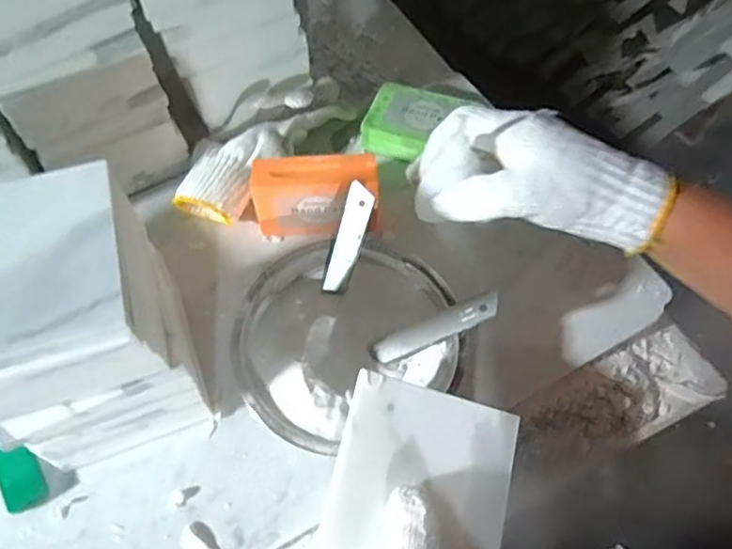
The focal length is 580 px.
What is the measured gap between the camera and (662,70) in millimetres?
1336

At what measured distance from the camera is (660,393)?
1.370ft

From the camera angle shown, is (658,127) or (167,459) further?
(658,127)

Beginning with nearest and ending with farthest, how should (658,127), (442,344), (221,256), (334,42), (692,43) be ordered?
(442,344) → (221,256) → (334,42) → (692,43) → (658,127)

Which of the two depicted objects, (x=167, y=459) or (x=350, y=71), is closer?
(x=167, y=459)

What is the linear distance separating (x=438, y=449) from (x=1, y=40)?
0.342 m

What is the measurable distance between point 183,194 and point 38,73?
0.435 ft

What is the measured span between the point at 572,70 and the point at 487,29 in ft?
0.864

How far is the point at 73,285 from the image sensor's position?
0.254m

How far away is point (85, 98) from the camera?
383 millimetres

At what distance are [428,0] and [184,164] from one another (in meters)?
1.367

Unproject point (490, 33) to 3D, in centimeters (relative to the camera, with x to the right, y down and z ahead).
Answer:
(34.2, -66.3, 160.6)

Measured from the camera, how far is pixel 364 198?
381 mm

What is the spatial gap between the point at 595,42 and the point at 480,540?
139.2cm

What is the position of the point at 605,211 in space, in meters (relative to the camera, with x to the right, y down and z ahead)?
(0.141, -0.037, 0.347)

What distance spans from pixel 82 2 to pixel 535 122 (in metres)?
0.280

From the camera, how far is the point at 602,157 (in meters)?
0.345

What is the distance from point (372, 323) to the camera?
15.98 inches

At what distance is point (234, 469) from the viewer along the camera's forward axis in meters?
0.372

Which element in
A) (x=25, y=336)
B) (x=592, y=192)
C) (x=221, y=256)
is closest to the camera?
(x=25, y=336)

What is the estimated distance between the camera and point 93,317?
0.248m

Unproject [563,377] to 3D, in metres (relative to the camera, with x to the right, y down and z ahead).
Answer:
(0.137, 0.072, 0.409)

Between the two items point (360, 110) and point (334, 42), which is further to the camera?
point (334, 42)
